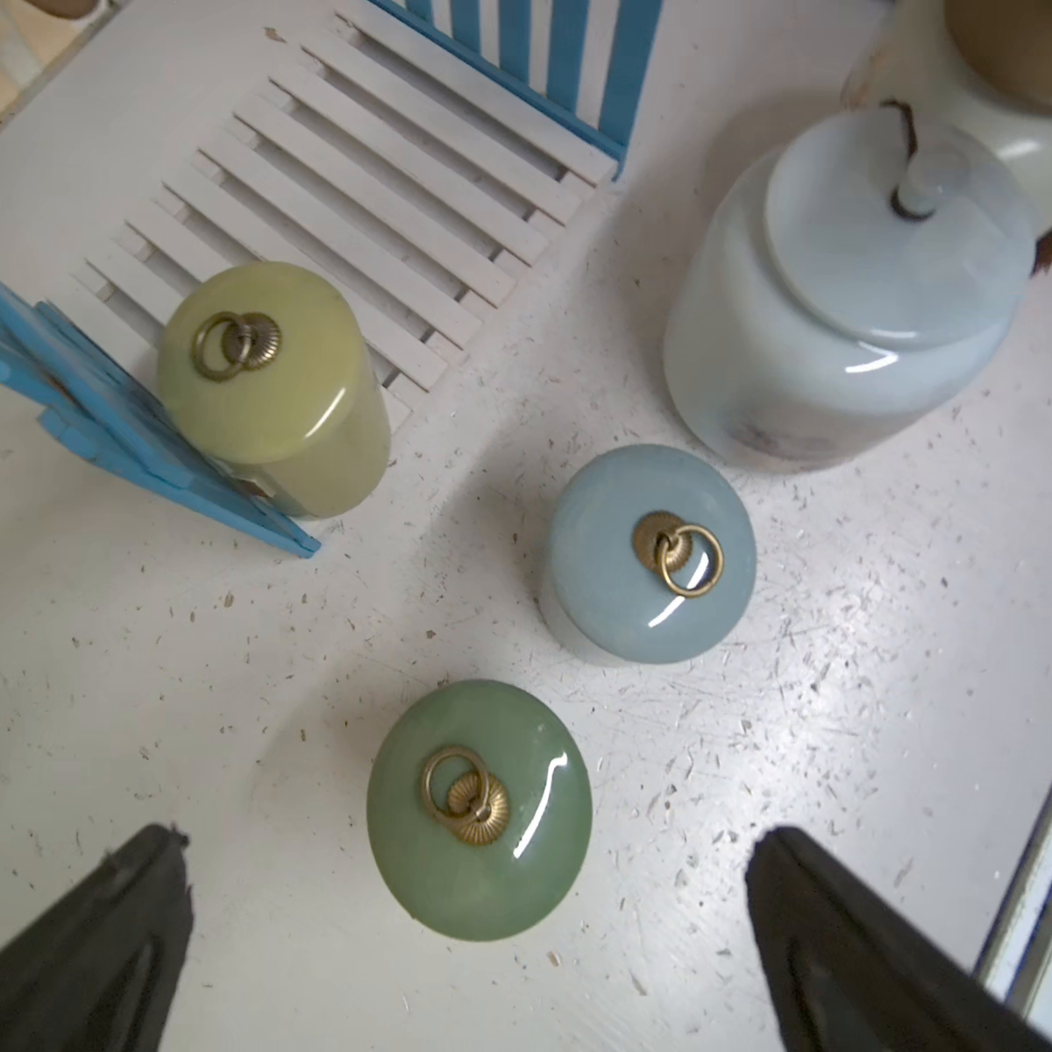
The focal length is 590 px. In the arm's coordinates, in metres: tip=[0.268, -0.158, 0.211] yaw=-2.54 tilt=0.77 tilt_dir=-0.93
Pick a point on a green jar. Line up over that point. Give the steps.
Green jar: at (477, 849)
Spot straight below the gripper: (486, 783)
Offset right in the picture ≈ -0.004 m
Offset up in the picture ≈ -0.019 m
Picture right, in the arm's axes = (cos(yaw), sin(yaw)) = (cos(-2.54), sin(-2.54)) = (-0.824, -0.566)
Picture up, in the arm's axes = (-sin(yaw), cos(yaw)) = (0.566, -0.824)
Move = offset right · picture right + offset up · picture up = -0.004 · (-0.824, -0.566) + (-0.019) · (0.566, -0.824) = (-0.007, 0.018) m
Target = tip + move = (0.268, -0.158) + (-0.007, 0.018) = (0.261, -0.140) m
Length of the move = √((-0.007)² + 0.018²) = 0.019 m
Lined up before moving (within 0.02 m)? 0.019 < 0.02, so yes
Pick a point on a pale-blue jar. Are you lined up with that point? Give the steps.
Pale-blue jar: at (646, 593)
Spot straight below the gripper: (486, 783)
Offset right in the picture ≈ 0.059 m
Offset up in the picture ≈ 0.059 m
Picture right, in the arm's axes = (cos(yaw), sin(yaw)) = (cos(-2.54), sin(-2.54)) = (-0.824, -0.566)
Picture up, in the arm's axes = (-sin(yaw), cos(yaw)) = (0.566, -0.824)
Move = offset right · picture right + offset up · picture up = 0.059 · (-0.824, -0.566) + 0.059 · (0.566, -0.824) = (-0.015, -0.082) m
Target = tip + move = (0.268, -0.158) + (-0.015, -0.082) = (0.253, -0.240) m
Length of the move = √((-0.015)² + (-0.082)²) = 0.083 m
Lined up (within 0.02 m)? 0.083 ≥ 0.02, so no
